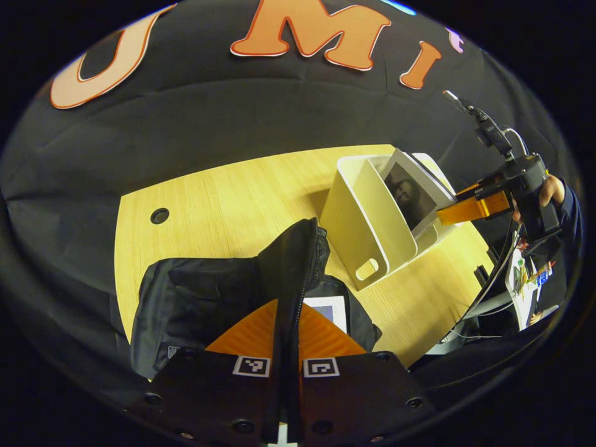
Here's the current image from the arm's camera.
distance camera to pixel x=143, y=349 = 18.0 cm
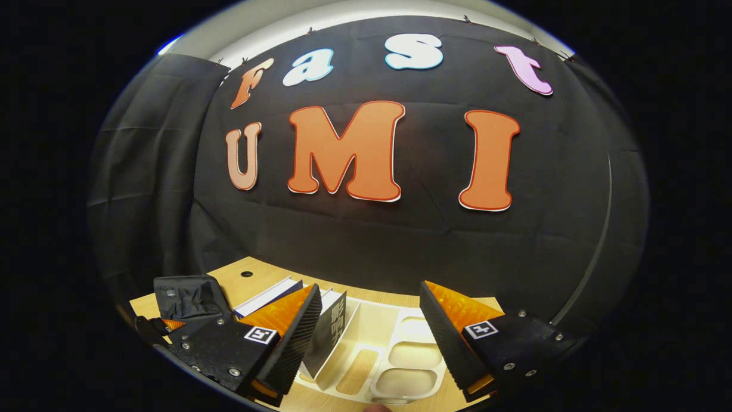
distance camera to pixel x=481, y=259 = 47.1 cm
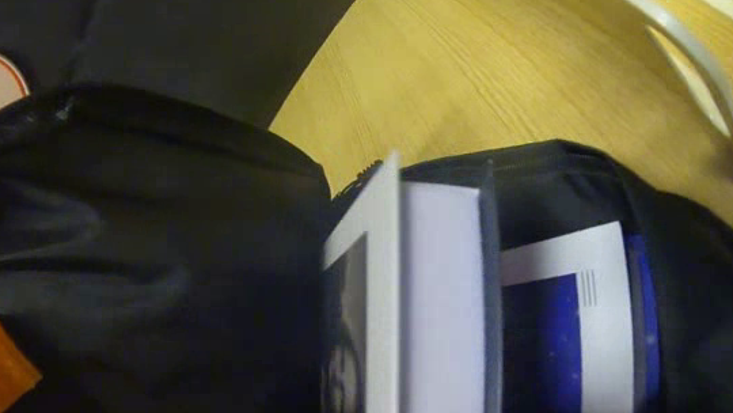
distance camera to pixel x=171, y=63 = 53.1 cm
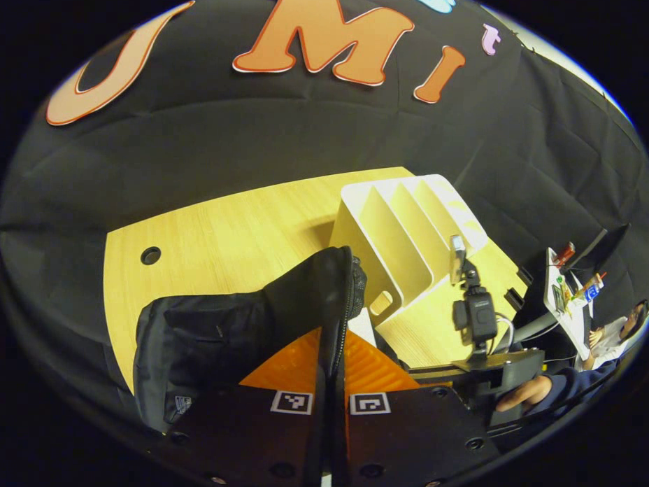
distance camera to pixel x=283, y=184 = 66.7 cm
